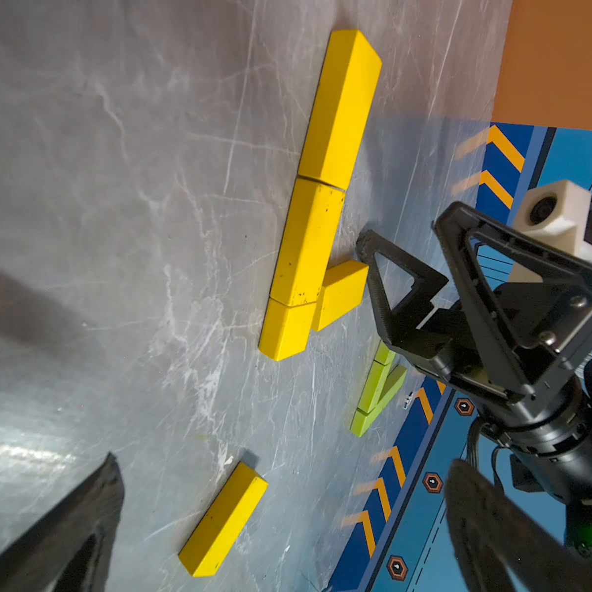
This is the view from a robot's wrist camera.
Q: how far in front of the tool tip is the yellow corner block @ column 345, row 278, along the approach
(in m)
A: ~0.137 meters
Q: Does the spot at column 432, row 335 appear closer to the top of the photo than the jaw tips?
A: yes
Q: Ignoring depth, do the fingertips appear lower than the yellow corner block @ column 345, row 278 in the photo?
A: yes
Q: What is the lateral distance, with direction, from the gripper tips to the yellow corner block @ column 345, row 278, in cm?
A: 3.8 centimeters right
